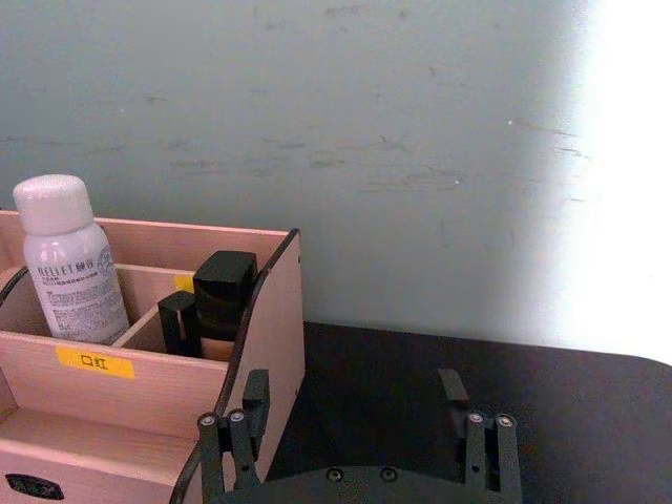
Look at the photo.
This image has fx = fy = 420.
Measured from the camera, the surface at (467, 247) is 387 mm away.
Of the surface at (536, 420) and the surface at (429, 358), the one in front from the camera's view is the surface at (536, 420).
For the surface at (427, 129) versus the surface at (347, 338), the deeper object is the surface at (347, 338).
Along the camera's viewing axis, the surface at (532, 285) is 391 mm out.
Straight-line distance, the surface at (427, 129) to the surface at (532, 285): 179 mm.
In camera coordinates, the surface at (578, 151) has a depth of 337 mm.
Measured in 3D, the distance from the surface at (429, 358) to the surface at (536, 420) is 99 mm.
